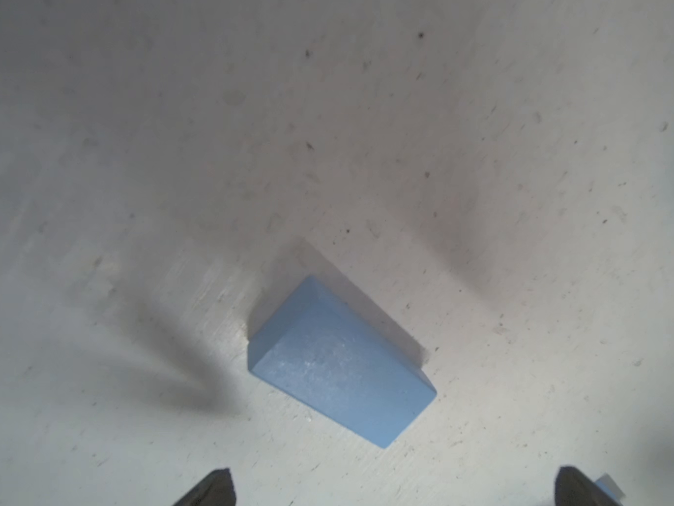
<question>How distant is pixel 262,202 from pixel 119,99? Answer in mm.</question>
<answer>36</answer>
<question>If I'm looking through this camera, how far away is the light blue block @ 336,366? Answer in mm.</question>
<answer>104</answer>
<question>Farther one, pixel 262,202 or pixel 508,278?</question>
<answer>pixel 508,278</answer>
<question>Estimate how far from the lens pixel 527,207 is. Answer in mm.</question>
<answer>119</answer>
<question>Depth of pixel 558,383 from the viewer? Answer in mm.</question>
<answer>164</answer>
